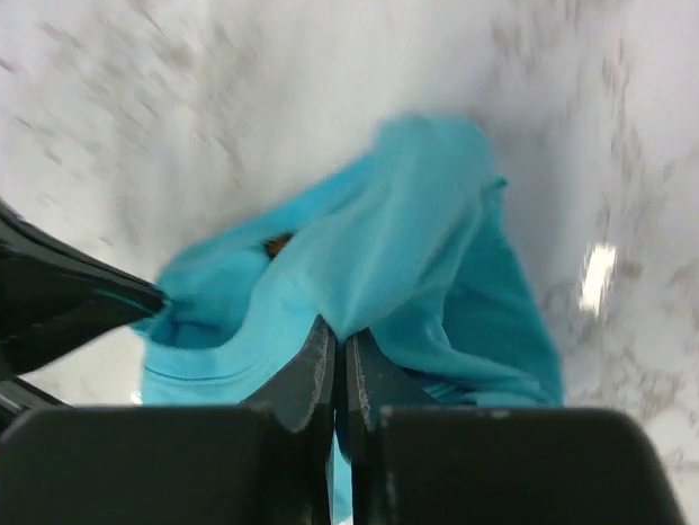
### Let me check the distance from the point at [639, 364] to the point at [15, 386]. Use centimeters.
50.1 cm.

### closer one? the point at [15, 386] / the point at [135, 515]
The point at [135, 515].

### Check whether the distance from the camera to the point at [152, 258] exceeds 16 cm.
Yes.

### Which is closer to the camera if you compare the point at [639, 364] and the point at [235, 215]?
The point at [639, 364].

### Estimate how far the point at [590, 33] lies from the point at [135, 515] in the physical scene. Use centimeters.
22.8 cm.

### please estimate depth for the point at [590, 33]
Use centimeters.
18.7 cm.

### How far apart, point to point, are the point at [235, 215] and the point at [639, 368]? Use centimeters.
23.3 cm.

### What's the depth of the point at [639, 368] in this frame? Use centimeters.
19.9 cm.

